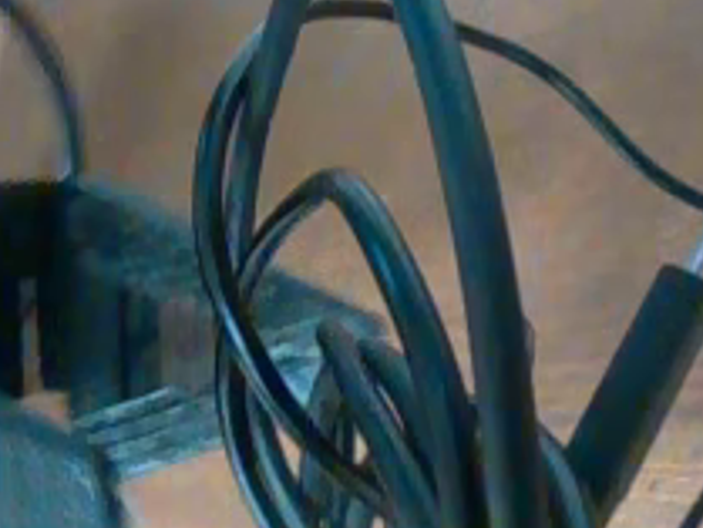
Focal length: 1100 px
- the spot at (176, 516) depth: 508 millimeters
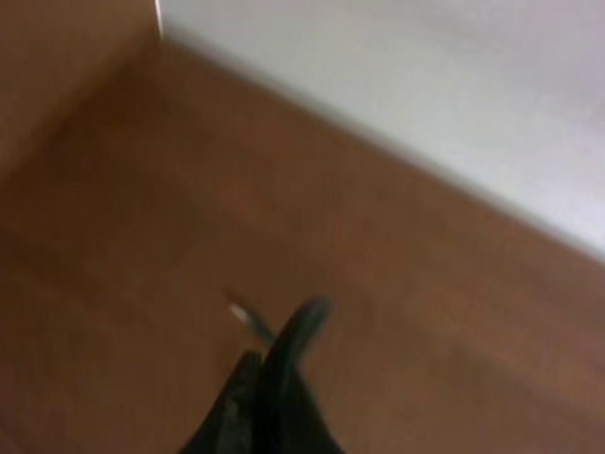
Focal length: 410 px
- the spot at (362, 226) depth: 406 millimeters
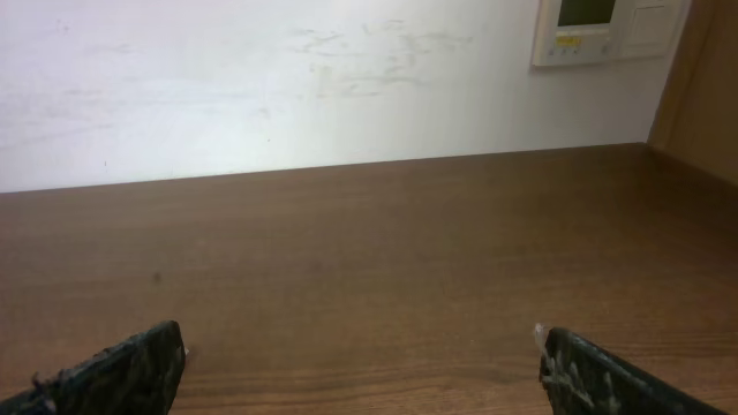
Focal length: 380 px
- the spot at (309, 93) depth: 571 millimeters
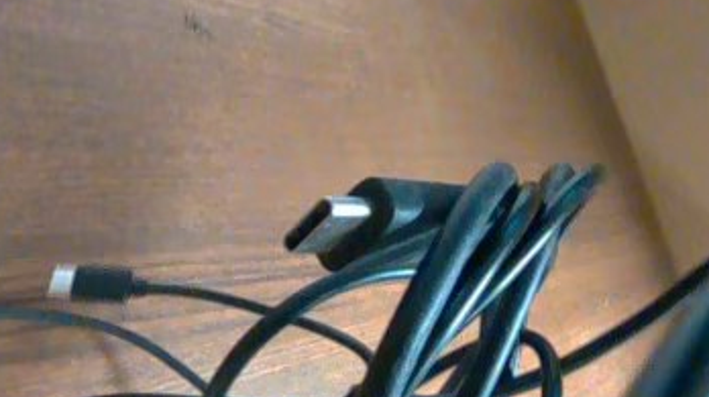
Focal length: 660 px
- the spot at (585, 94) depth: 818 millimeters
